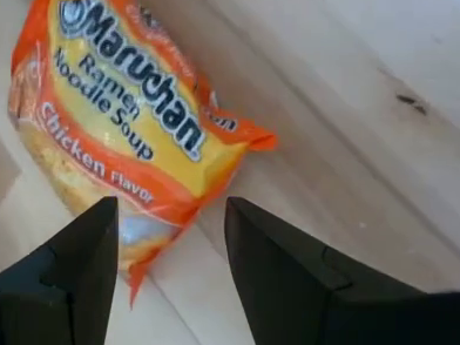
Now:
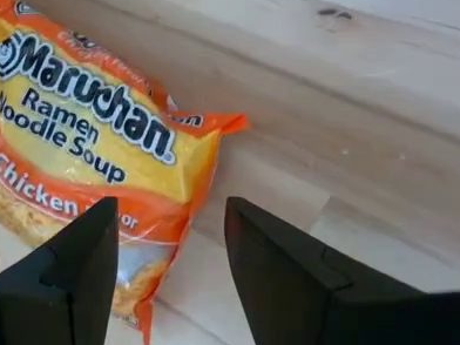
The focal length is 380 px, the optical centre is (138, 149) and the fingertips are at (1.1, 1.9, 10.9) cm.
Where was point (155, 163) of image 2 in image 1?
[182, 155]
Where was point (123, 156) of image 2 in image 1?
[156, 139]
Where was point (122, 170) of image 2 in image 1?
[151, 151]
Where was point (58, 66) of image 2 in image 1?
[118, 41]
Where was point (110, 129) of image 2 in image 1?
[151, 112]
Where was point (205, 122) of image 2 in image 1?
[238, 129]
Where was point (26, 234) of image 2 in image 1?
[53, 178]
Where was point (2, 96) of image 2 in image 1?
[61, 52]
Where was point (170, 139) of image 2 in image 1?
[200, 139]
